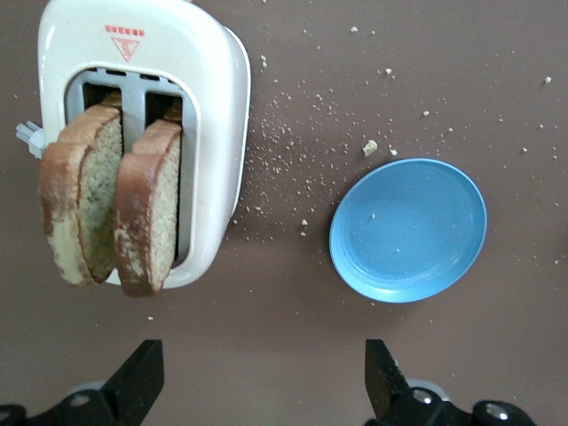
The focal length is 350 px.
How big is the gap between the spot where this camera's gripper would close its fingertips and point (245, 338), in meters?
0.37

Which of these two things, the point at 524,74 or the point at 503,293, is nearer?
the point at 524,74

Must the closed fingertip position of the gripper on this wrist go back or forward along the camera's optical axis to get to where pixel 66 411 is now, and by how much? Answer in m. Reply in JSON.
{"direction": "back", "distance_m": 0.066}

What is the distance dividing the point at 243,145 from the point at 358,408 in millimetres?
478

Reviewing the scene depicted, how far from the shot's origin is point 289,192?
427 millimetres

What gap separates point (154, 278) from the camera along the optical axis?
0.22m

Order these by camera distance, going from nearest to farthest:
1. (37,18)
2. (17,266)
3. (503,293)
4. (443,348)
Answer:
(37,18), (17,266), (503,293), (443,348)

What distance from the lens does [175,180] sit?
247mm

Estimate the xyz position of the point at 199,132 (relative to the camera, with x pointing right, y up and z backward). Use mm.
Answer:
(-61, 59, -239)

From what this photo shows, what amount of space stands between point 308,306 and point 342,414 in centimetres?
23.1

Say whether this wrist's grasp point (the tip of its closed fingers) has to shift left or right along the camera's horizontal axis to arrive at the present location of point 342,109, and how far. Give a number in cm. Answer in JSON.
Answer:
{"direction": "right", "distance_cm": 7.3}

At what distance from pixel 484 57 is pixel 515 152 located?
122mm

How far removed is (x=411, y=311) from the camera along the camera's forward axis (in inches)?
19.80

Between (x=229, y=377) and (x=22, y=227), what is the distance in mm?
358

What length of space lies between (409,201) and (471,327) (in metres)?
0.24

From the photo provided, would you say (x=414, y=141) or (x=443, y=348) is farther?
(x=443, y=348)

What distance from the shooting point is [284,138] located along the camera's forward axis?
15.82 inches

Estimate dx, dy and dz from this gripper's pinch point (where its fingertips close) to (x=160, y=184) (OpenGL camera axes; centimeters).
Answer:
(-6.4, 8.1, -3.7)

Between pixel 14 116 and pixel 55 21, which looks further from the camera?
pixel 14 116

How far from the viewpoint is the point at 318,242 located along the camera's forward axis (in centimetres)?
45.5

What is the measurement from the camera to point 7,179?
1.329 feet

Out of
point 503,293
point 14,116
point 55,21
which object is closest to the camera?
point 55,21

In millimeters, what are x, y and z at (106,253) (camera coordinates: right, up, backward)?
(-123, -25, -233)

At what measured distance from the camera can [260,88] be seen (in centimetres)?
38.0

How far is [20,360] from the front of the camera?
50.9 centimetres

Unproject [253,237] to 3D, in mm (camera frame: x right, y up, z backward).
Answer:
(-44, -27, -448)

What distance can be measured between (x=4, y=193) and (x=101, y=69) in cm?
29.4
